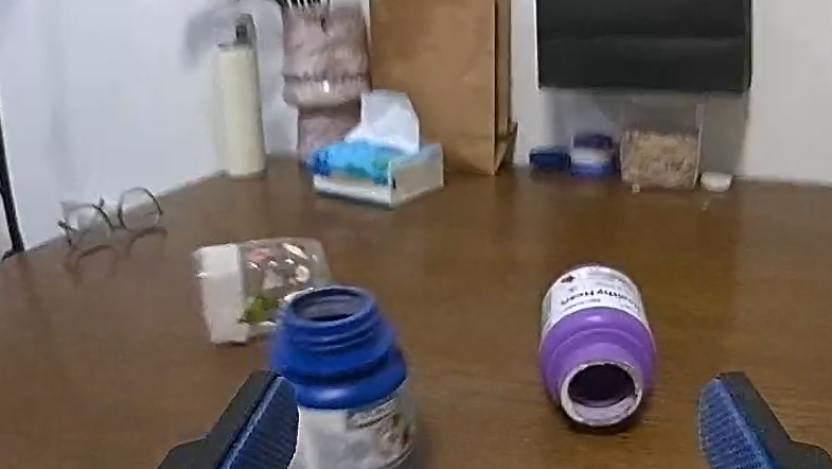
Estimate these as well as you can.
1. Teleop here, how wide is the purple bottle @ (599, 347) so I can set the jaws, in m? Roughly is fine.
0.06
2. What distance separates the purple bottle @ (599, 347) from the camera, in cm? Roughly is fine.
32
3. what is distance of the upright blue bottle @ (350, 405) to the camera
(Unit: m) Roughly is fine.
0.25
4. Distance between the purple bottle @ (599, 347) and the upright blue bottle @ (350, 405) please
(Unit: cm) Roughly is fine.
13
